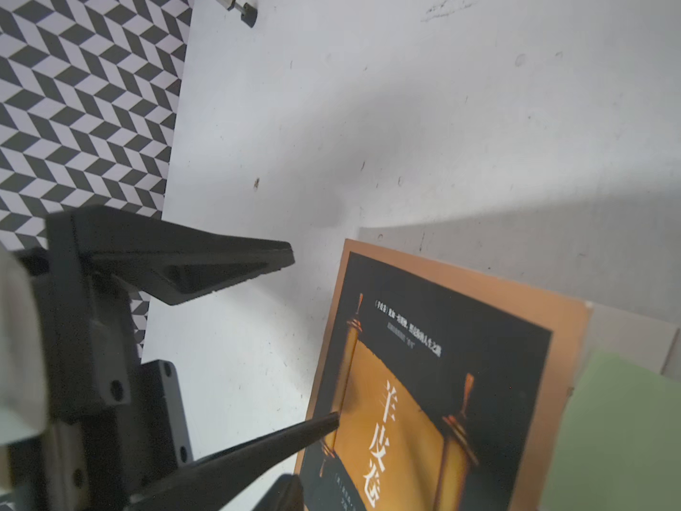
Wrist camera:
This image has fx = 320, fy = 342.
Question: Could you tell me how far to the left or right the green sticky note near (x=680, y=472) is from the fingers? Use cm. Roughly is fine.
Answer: 9 to the right

